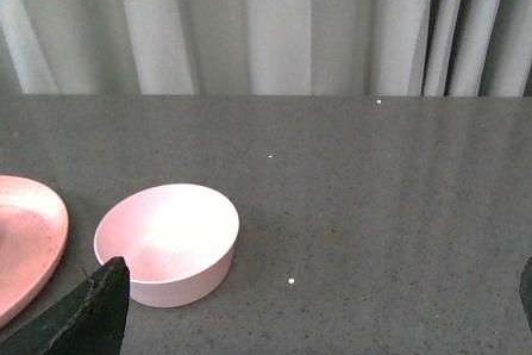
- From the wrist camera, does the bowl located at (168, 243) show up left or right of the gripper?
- In the photo, the bowl located at (168, 243) is found to the left of the gripper.
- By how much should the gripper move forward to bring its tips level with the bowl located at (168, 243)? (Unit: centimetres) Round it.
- Counting only the direction the gripper points, the bowl located at (168, 243) is ahead of the jaw tips by 27 cm.
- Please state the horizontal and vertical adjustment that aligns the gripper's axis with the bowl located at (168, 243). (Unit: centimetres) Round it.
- The alignment correction needed for the bowl located at (168, 243) in gripper coordinates is 12 cm to the left and 22 cm down.
